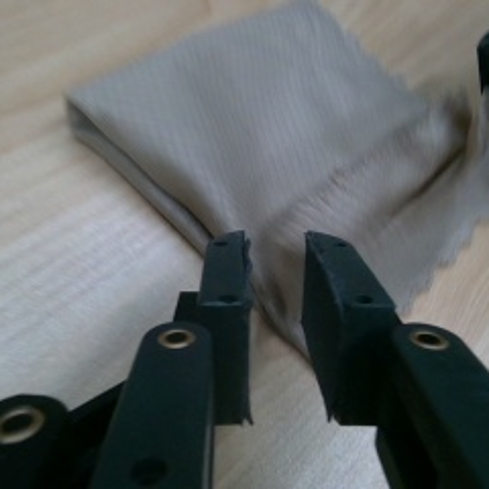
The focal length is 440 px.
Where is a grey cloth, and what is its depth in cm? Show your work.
Pixel: (257, 127)
Edges: (189, 39), (431, 272)
Span in pixels = √((431 - 189)² + (272 - 39)²) = 336 px
Real span ≈ 12.0 cm
Depth = focal length × real span / span in pixels = 440 × 12.0 / 336 = 15.7 cm
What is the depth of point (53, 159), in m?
0.14
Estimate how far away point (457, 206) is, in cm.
16.2
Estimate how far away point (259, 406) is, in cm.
11.7
